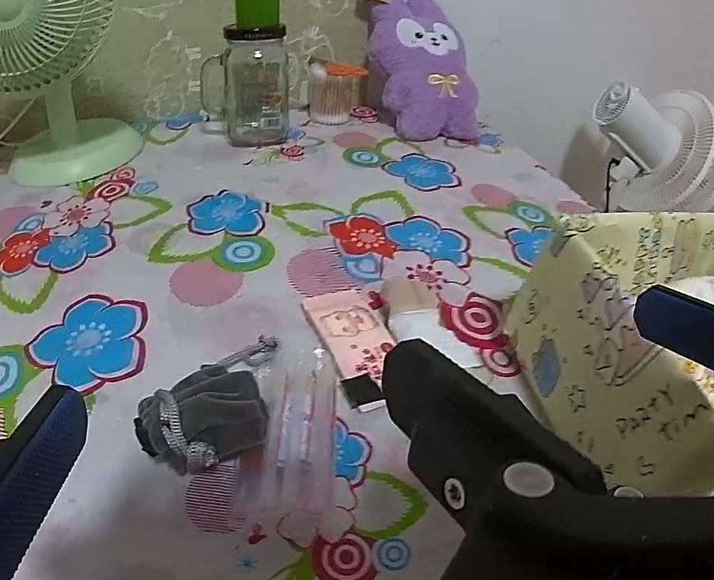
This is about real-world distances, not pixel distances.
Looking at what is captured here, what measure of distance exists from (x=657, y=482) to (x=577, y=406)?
0.066 metres

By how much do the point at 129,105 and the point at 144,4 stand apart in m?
0.148

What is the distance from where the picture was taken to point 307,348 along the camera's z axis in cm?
28.9

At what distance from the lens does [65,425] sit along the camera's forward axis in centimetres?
9.2

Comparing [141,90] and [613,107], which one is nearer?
[141,90]

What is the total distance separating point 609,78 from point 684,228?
70.7 centimetres

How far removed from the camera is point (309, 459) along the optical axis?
208mm

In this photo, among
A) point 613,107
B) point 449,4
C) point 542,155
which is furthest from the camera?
point 542,155

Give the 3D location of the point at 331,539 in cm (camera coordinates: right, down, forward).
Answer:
(-0.8, 11.4, 19.7)

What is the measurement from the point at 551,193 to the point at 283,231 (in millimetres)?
306

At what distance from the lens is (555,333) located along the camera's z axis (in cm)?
24.2

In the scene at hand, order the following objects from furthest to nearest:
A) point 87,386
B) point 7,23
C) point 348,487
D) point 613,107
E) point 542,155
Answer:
point 542,155
point 613,107
point 7,23
point 87,386
point 348,487

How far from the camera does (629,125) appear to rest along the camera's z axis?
664mm

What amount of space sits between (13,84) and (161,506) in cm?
40.0

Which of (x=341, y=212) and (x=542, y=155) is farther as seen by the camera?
(x=542, y=155)

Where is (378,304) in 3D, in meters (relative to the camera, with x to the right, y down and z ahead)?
(0.015, 0.010, 0.328)

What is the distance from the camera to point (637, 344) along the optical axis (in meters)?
0.178

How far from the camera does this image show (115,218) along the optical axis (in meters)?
0.388

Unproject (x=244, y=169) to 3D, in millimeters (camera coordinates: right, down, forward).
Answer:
(-116, -125, 477)

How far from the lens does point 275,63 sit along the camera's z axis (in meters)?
0.479

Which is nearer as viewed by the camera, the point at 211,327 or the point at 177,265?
the point at 211,327

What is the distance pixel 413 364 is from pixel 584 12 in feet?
2.917

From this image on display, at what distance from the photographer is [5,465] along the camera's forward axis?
0.223 feet
